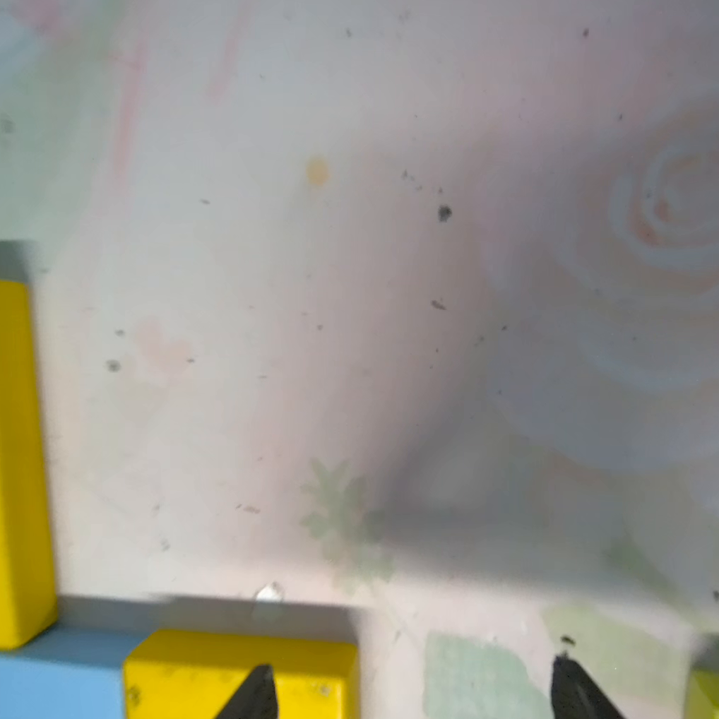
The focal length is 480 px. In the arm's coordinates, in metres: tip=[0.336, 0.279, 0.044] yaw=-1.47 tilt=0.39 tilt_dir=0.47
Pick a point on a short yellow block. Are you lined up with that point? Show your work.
Short yellow block: pixel (191, 698)
Spot straight below the gripper: (419, 599)
Offset right in the picture ~ -0.056 m
Offset up in the picture ~ -0.020 m
Picture right, in the arm's axes = (cos(yaw), sin(yaw)) = (cos(-1.47), sin(-1.47)) = (0.101, -0.995)
Picture up, in the arm's axes = (-sin(yaw), cos(yaw)) = (0.995, 0.101)
Move = offset right * picture right + offset up * picture up = -0.056 * (0.101, -0.995) + (-0.020) * (0.995, 0.101) = (-0.026, 0.054) m
Goal = tip + move = (0.336, 0.279) + (-0.026, 0.054) = (0.310, 0.333) m
Length of the move = sqrt((-0.026)**2 + 0.054**2) = 0.060 m
Lined up (within 0.02 m)? 0.060 >= 0.02, so no
